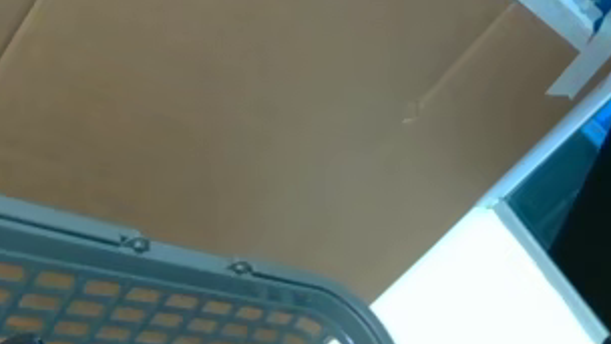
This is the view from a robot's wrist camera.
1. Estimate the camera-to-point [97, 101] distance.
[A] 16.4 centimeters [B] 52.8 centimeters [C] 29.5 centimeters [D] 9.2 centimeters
B
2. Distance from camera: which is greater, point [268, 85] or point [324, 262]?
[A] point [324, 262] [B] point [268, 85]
A
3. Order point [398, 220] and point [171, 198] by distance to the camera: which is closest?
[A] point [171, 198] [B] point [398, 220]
A
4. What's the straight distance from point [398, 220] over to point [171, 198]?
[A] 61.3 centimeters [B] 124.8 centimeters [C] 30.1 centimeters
C
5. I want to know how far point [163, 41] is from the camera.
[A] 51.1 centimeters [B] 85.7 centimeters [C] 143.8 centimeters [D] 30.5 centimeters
A
